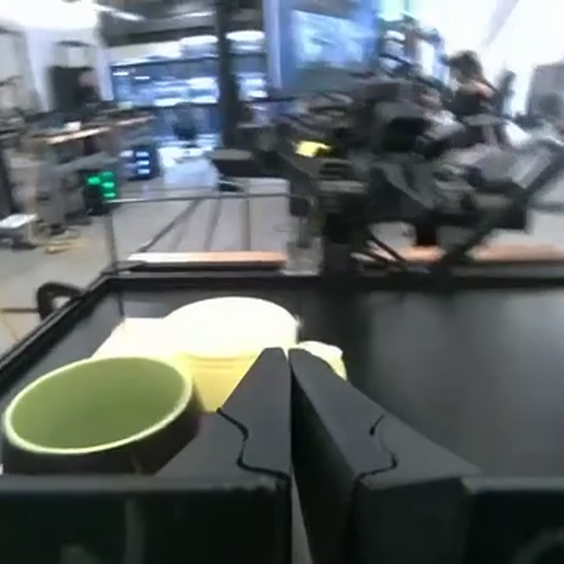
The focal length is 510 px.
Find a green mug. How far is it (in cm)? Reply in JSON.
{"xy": [102, 417], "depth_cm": 26.7}
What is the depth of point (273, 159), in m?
0.843
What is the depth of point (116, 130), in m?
4.832
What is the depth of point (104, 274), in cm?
82.4
